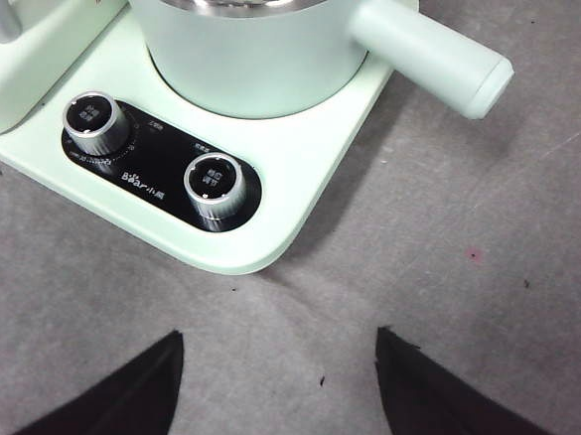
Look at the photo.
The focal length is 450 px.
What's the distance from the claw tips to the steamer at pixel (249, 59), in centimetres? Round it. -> 17 centimetres
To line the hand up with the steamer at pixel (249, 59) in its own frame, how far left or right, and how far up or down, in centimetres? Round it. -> 1 centimetre to the left, then 7 centimetres up
